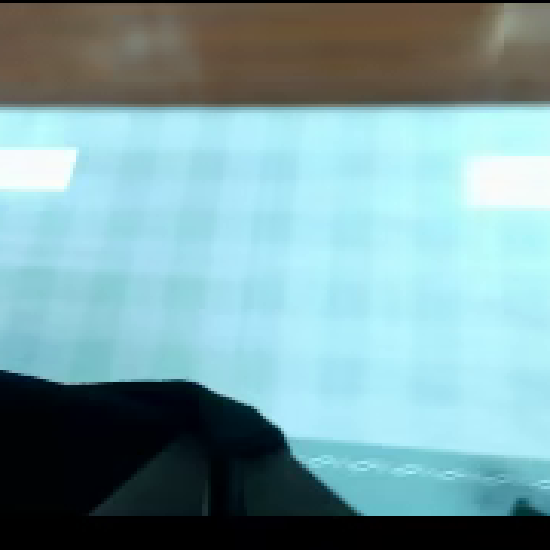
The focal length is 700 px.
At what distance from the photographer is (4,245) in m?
0.742

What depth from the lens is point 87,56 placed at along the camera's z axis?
0.762 metres

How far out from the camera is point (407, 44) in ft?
2.334

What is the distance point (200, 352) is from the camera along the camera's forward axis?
66.4cm

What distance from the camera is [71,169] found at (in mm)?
784

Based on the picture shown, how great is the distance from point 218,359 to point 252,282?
0.087m

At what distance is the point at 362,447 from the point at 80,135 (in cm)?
47.8

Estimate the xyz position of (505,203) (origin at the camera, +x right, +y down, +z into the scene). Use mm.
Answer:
(226, -70, 715)

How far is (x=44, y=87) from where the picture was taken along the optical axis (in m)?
0.806

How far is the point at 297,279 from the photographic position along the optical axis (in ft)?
2.280

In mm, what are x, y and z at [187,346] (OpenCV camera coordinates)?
(-84, 69, 669)

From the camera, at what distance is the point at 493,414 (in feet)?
2.004

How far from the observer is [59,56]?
765 millimetres

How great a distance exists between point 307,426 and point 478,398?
0.149 metres

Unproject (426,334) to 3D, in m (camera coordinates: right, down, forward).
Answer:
(0.138, 0.055, 0.654)

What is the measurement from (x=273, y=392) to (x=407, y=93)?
356 millimetres

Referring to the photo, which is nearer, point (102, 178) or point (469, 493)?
point (469, 493)

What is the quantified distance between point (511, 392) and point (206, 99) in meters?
0.451

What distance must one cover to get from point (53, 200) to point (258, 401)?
332 mm
